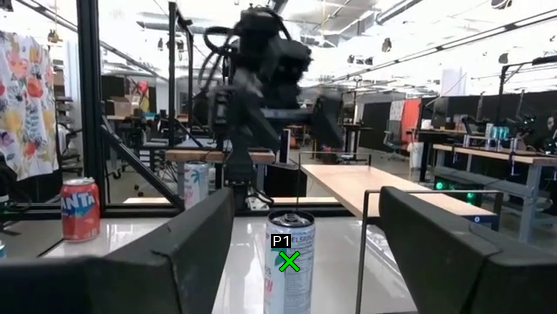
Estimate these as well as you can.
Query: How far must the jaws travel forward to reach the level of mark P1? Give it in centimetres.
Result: Along where the gripper points, the separation between its tips and mark P1 is 14.5 centimetres.
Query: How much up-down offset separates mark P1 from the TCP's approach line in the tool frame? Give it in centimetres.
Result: Measured in the wrist cam image, mark P1's vertical distance from the end effector's aim line is 15.3 centimetres down.
